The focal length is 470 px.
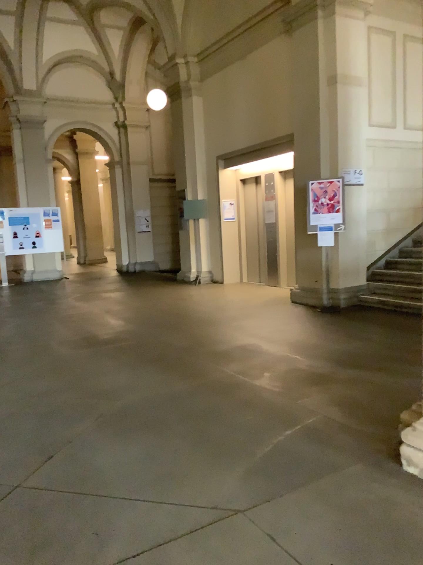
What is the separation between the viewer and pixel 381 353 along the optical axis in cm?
422

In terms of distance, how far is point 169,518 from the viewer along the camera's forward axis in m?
2.04

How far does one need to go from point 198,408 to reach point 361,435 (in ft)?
3.58

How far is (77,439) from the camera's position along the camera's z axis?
2832 mm

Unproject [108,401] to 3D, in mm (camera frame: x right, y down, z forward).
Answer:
(-750, 915, 3422)

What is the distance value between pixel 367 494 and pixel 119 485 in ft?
3.88

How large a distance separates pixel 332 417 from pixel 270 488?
897 mm

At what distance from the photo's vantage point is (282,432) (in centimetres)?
280

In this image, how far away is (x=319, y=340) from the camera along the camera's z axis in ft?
15.7

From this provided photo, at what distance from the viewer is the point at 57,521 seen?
80.7 inches

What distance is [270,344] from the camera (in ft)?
15.5

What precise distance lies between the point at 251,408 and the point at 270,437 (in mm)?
450

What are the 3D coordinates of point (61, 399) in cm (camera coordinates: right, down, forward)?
(-112, 92, 351)

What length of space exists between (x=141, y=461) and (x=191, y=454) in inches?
10.9

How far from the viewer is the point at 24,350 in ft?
16.1

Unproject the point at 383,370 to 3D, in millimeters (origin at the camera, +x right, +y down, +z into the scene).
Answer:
(1389, 758, 3762)

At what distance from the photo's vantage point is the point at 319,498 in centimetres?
211
